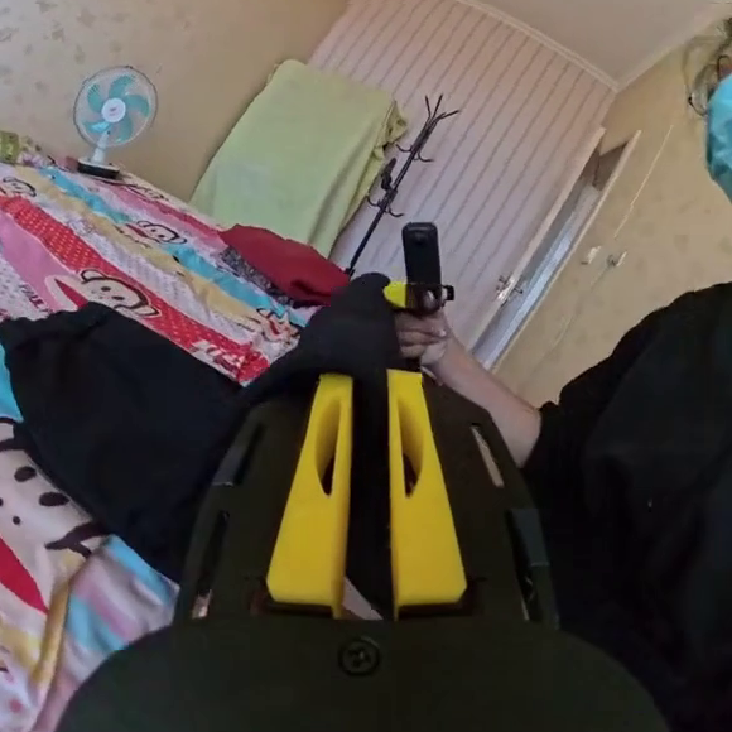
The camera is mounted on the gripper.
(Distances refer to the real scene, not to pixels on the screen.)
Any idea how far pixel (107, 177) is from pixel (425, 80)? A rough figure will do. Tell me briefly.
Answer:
As the crow flies, pixel (107, 177) to pixel (425, 80) is 2.12 meters.
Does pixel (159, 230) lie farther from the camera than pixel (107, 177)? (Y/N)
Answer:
N
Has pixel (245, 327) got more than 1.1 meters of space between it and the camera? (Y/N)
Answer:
N
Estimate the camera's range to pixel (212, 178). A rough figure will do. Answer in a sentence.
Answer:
Seen from the camera, pixel (212, 178) lies at a depth of 1.99 meters.
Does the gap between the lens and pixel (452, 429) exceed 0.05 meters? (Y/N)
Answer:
Y
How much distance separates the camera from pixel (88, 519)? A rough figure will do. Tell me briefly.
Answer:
Pixel (88, 519) appears at a camera distance of 0.20 meters.
